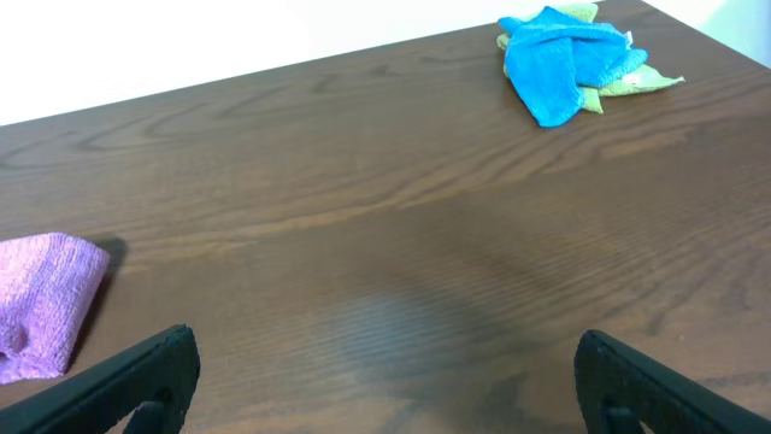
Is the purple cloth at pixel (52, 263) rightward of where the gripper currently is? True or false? false
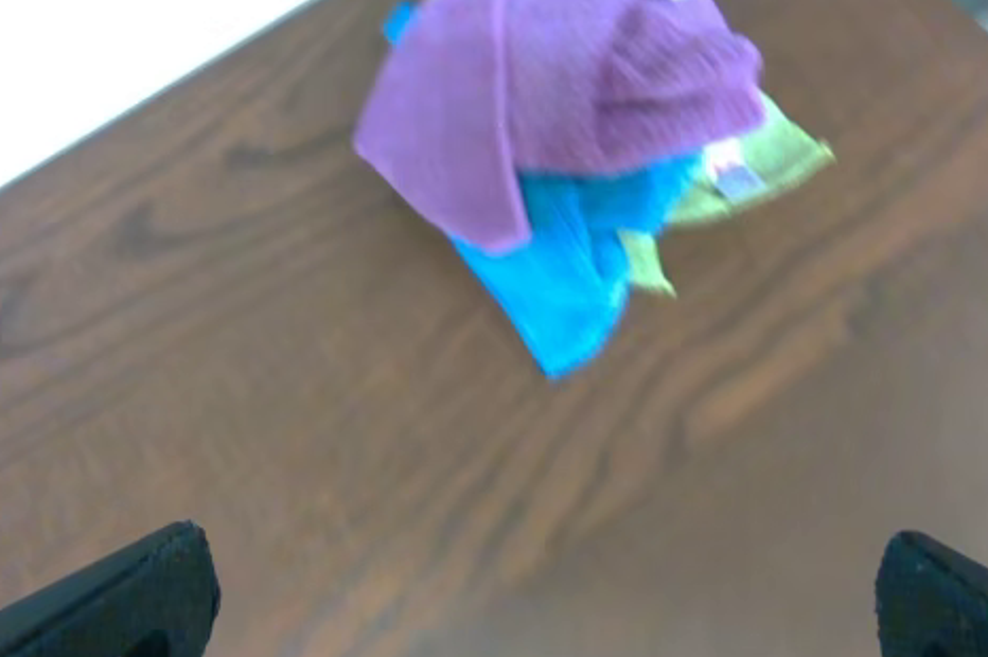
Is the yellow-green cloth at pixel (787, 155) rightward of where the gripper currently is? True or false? true
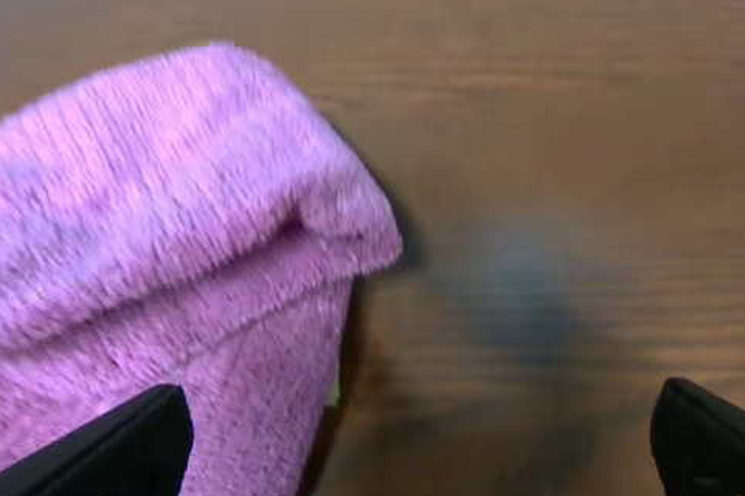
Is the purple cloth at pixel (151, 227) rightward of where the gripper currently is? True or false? false
